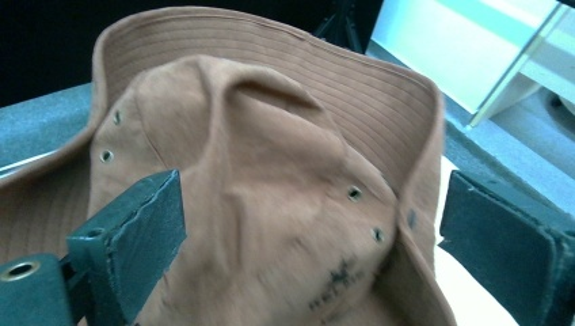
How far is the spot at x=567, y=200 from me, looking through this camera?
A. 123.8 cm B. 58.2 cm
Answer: A. 123.8 cm
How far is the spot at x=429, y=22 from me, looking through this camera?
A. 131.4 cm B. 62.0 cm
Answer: A. 131.4 cm
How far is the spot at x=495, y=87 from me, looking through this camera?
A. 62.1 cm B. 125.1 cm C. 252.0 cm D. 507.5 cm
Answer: B. 125.1 cm
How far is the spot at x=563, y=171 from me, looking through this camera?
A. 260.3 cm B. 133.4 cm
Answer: B. 133.4 cm
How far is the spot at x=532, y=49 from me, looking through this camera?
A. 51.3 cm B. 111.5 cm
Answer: B. 111.5 cm
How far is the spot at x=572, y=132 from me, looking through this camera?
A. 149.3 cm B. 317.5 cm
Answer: A. 149.3 cm
